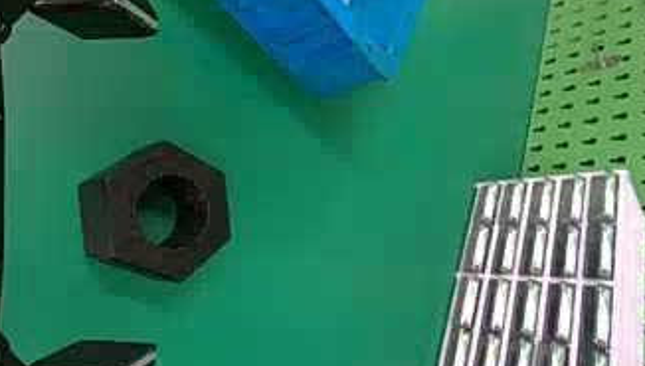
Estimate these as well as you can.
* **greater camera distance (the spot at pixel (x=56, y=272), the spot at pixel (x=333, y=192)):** the spot at pixel (x=333, y=192)
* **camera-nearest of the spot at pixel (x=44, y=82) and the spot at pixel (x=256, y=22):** the spot at pixel (x=44, y=82)
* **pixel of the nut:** (x=119, y=214)
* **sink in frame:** no
